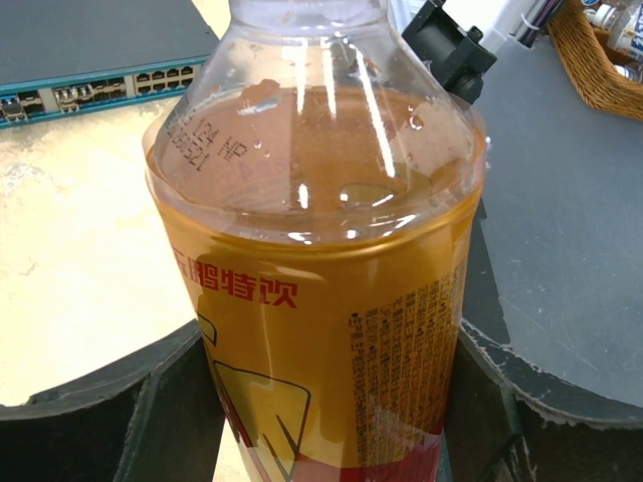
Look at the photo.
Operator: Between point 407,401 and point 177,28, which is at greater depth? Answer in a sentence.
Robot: Point 177,28 sits farther back.
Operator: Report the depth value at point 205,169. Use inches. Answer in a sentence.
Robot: I'd say 2.9 inches.
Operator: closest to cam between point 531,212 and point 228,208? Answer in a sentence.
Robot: Point 228,208 sits closer.
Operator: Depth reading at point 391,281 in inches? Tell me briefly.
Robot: 2.7 inches from the camera.
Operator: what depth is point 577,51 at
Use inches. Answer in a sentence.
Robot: The depth is 25.8 inches.
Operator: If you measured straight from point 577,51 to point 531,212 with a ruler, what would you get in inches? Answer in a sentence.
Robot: The distance is about 13.7 inches.
